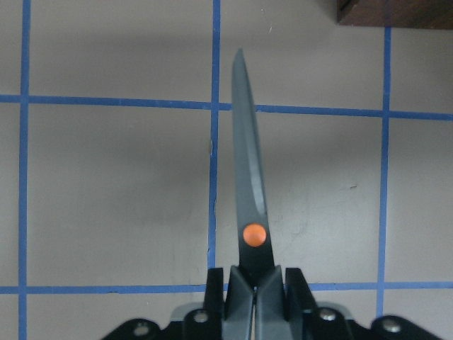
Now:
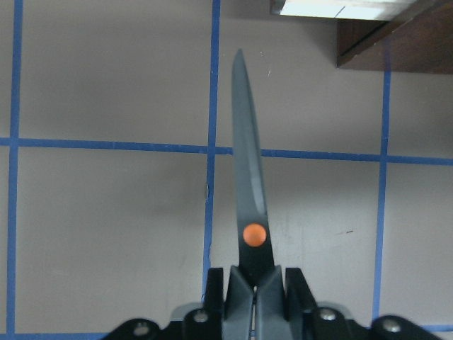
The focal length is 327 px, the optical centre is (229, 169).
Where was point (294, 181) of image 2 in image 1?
[296, 137]
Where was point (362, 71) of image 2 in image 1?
[362, 28]
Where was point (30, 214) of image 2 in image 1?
[40, 170]
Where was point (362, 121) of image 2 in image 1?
[364, 77]
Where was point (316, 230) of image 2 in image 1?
[320, 185]
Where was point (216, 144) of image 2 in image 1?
[220, 100]
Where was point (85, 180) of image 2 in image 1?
[93, 136]
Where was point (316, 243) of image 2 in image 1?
[320, 198]
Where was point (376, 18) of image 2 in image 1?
out of view
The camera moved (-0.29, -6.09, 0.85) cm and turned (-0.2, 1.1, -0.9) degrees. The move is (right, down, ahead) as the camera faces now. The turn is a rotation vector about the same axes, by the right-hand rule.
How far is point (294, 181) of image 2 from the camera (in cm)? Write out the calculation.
In image 1: (296, 137)
Lens distortion: small
Corrected for the turn = (296, 137) rotated by (0.2, -1.1, 0.9) degrees = (290, 137)
Disparity in y = 137 - 181 = -44 px
Pixels from centre = 137 - 169 = -32 px
Depth = (focal length * move down - pixels from centre * move ahead) / disparity = (327 * (-6.09) - (-32) * 0.85) / (-44) = (-1991.43 - (-27.2)) / (-44) = -1964.23 / (-44) = 44.6 cm
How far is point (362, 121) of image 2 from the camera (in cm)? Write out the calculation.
In image 1: (364, 77)
Lens distortion: small
Corrected for the turn = (364, 77) rotated by (0.2, -1.1, 0.9) degrees = (358, 79)
Disparity in y = 79 - 121 = -42 px
Pixels from centre = 79 - 169 = -90 px
Depth = (focal length * move down - pixels from centre * move ahead) / disparity = (327 * (-6.09) - (-90) * 0.85) / (-42) = (-1991.43 - (-76.5)) / (-42) = -1914.93 / (-42) = 45.6 cm
